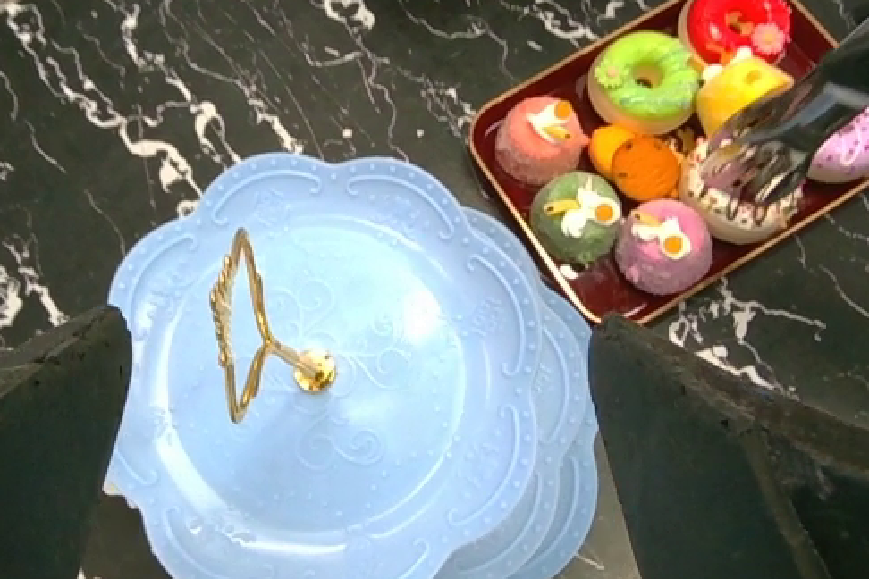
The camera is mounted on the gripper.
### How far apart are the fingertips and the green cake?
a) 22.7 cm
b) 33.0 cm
b

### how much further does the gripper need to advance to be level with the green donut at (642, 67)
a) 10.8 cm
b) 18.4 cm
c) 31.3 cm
c

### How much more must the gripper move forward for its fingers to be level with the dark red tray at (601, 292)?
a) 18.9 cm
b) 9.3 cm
a

